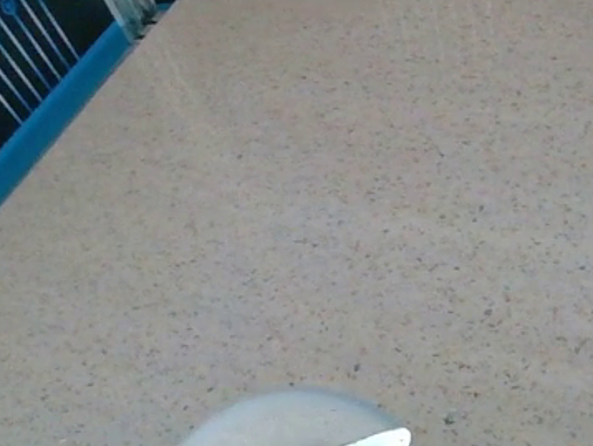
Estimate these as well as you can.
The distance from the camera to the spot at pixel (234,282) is 462 mm.
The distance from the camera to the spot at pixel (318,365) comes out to 397 mm.
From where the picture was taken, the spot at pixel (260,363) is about 410 mm away.
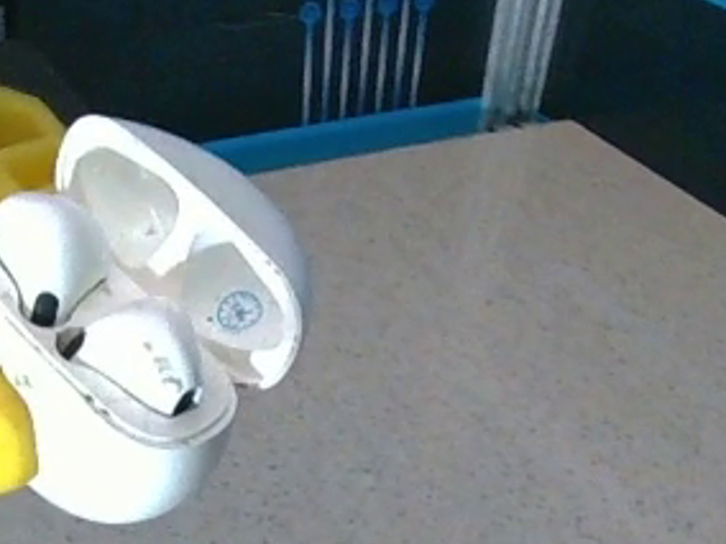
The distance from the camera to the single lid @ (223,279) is 135 mm.
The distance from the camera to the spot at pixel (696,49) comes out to 817 mm.
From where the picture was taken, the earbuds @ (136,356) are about 125 mm away.
